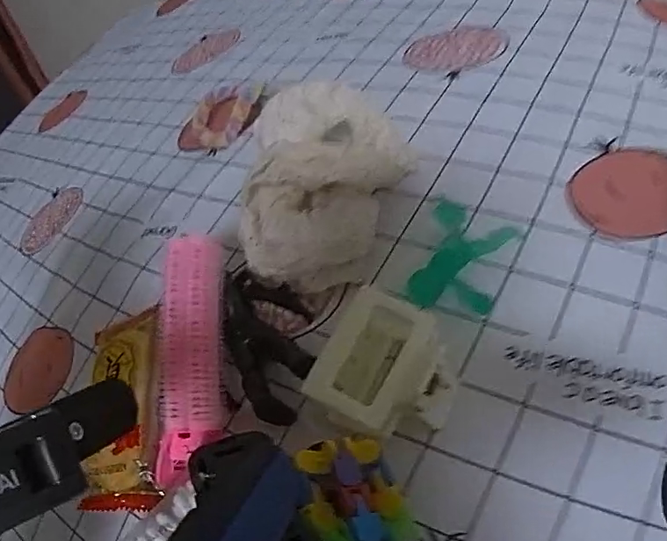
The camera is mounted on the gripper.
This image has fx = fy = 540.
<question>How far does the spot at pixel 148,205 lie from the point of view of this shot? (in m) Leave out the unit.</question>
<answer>0.360</answer>
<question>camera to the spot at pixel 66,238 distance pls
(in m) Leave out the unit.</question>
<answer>0.380</answer>
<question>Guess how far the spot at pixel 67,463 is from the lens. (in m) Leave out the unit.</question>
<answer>0.108</answer>
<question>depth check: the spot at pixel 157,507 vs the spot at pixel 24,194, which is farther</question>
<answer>spot at pixel 24,194</answer>
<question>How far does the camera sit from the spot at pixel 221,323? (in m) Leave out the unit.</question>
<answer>0.239</answer>
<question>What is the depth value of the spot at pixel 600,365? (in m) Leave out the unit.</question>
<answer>0.192</answer>
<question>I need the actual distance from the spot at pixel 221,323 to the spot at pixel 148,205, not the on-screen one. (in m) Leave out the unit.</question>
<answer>0.160</answer>
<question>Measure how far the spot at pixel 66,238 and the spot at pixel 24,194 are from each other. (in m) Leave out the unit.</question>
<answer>0.138</answer>
